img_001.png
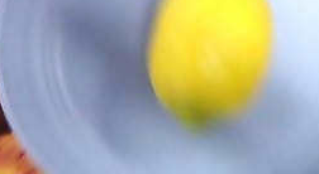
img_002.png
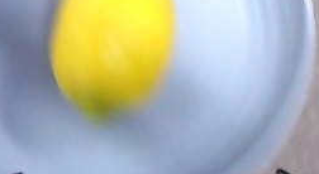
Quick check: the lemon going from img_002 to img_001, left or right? right
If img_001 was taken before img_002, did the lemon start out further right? yes
